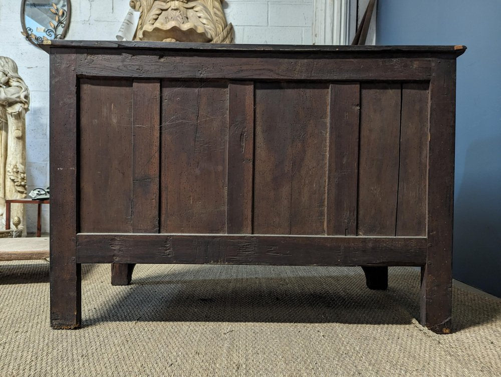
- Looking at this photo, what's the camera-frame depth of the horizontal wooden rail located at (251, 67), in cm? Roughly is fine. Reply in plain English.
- The z-distance from the camera to the horizontal wooden rail located at (251, 67) is 143 centimetres.
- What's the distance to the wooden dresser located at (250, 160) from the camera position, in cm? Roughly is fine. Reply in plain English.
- The camera is separated from the wooden dresser located at (250, 160) by 144 centimetres.
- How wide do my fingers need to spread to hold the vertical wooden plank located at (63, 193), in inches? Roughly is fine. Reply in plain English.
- The breadth of the vertical wooden plank located at (63, 193) is about 3 inches.
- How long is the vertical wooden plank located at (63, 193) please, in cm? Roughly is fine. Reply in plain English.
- Based on the photo, the length of the vertical wooden plank located at (63, 193) is estimated at 81 centimetres.
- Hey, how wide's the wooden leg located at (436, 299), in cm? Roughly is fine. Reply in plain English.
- To grasp the wooden leg located at (436, 299), the gripper must open about 9 centimetres.
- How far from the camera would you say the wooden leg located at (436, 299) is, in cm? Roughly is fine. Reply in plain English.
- From the viewpoint of this photo, the wooden leg located at (436, 299) is 143 centimetres away.
